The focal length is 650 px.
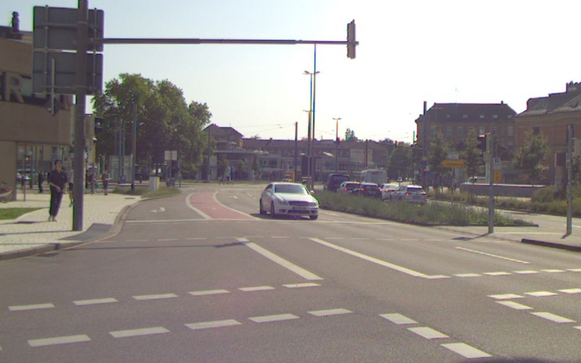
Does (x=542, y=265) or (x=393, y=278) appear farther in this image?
(x=542, y=265)

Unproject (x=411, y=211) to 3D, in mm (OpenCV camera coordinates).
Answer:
(4822, 1176, 25542)

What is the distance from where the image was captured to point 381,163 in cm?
5784

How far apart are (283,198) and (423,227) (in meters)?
6.92

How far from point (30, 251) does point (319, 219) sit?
10.9m

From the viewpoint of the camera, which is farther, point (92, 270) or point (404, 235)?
point (404, 235)

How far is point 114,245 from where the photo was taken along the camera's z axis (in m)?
13.0

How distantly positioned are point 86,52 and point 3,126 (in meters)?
15.4

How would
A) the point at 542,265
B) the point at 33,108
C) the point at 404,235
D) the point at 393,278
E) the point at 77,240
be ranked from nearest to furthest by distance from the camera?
the point at 393,278 → the point at 542,265 → the point at 77,240 → the point at 404,235 → the point at 33,108

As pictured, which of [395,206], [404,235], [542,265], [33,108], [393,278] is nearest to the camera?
[393,278]

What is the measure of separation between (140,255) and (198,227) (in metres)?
6.21

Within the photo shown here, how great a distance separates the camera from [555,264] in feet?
37.7

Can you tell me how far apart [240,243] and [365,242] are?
2907 mm

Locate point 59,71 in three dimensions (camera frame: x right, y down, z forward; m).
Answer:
(-6.49, -2.98, 18.43)

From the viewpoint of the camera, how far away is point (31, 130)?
33053mm

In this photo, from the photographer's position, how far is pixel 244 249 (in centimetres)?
1250

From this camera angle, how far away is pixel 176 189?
5059 centimetres

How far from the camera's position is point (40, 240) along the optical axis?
1332 cm

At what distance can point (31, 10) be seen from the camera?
18.3 m

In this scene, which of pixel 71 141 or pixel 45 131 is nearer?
pixel 71 141

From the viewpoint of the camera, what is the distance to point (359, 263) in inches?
424

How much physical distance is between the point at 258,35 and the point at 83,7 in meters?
4.98

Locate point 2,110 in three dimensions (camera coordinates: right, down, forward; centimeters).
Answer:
(-1369, -327, 3145)
